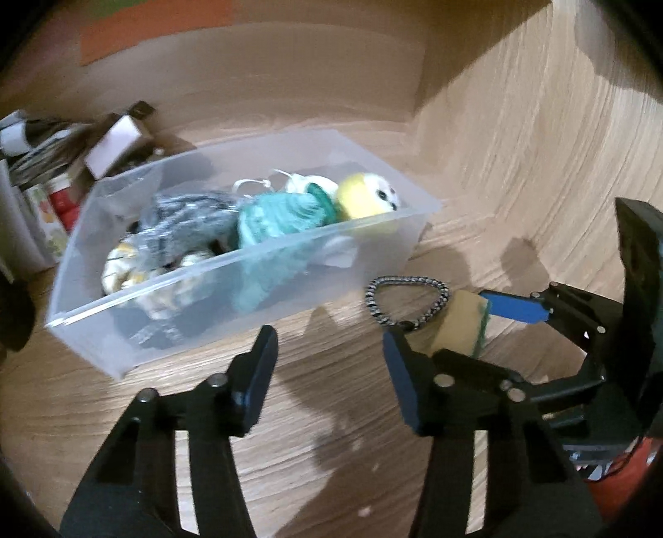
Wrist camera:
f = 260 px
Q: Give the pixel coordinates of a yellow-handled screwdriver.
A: I don't see the yellow-handled screwdriver anywhere in the frame.
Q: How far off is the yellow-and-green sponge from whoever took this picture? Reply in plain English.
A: Measured from the camera, the yellow-and-green sponge is 5.7in away.
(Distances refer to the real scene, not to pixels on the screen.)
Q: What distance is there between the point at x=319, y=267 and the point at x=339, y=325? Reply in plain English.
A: Measured point to point, the point at x=319, y=267 and the point at x=339, y=325 are 2.0in apart.
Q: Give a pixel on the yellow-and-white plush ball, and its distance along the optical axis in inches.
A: x=364, y=198, 6.0in
